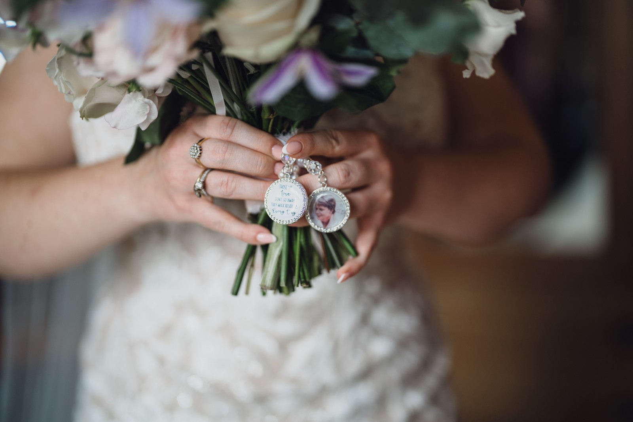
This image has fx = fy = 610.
**Depth reading at the bouquet stem bundle (m)? Round it. Just the number.**
0.42

**Where along the depth axis is the memorial charm near (325, 203), counting from the camera (m)? Round it. Just the number.**
0.39

**The surface at (358, 322) or the surface at (106, 196): which one is farther away from the camera?**
surface at (358, 322)

**From where this photo was taken, how far away is the surface at (427, 175) (m)? Round it. Just the number.**
0.51

**In three-dimensional space, how far apart are the surface at (397, 132) and the bouquet stem bundle near (290, 240) (m)? Round it. Just the number.**
0.20

**Report the point-to-point distance between the memorial charm near (325, 203) and the surface at (106, 196). Report lengths in m. Round it. Just the number.**
0.19

